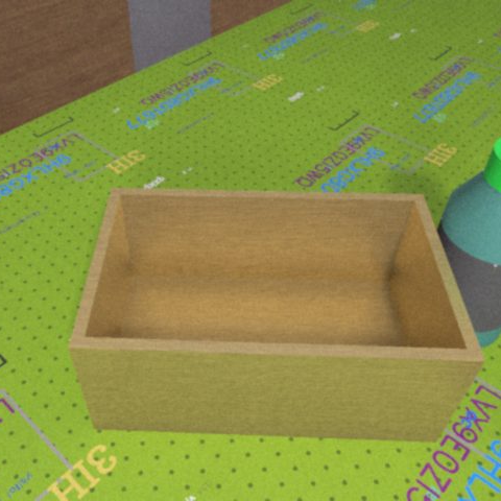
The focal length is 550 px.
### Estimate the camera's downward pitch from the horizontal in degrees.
44

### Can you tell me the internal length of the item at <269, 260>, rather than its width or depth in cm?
14.8

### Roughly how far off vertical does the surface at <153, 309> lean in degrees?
90

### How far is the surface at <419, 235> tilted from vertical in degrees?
0

